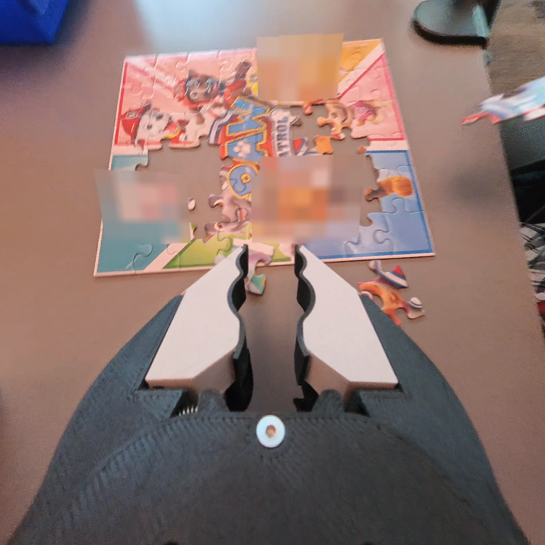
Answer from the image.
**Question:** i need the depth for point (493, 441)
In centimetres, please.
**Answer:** Approximately 14.3 cm.

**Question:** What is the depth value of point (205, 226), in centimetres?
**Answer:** 18.5 cm or so.

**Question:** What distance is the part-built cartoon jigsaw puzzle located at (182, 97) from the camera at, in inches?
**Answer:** The camera is 8.6 in from the part-built cartoon jigsaw puzzle located at (182, 97).

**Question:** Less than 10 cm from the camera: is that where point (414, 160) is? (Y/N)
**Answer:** N

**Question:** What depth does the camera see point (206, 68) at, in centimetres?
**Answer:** The camera is 22.8 cm from point (206, 68).

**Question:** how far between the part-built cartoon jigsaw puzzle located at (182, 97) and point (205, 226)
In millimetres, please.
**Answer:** About 139 mm, straight-line.

